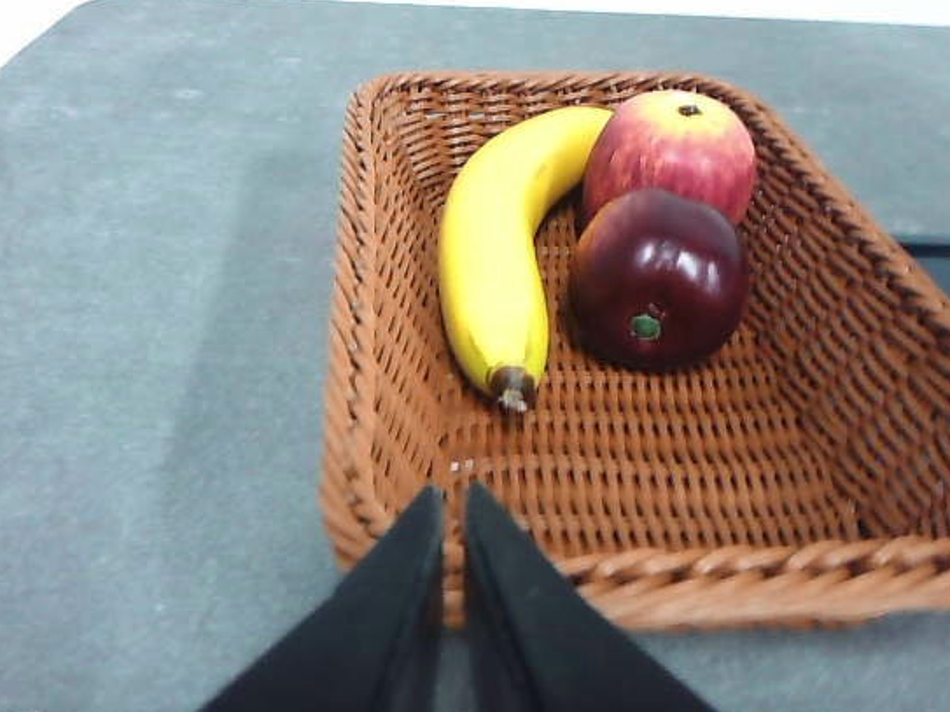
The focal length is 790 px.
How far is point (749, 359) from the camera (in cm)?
30.8
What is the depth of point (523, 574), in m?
0.092
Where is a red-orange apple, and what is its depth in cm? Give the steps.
Position in the image: (672, 151)
Edges: (592, 150), (754, 160)
Span in pixels = sqrt((754 - 592)**2 + (160 - 150)**2) = 162 px
Physical span ~ 6.5 cm
Depth = focal length * physical span / span in pixels = 790 * 6.5 / 162 = 31.7 cm
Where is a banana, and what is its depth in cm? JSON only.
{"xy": [502, 247], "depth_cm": 28.8}
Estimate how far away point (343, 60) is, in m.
0.570
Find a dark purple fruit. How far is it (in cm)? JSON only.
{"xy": [656, 277], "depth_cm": 27.0}
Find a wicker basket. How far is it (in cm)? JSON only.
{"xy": [406, 404], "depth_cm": 24.3}
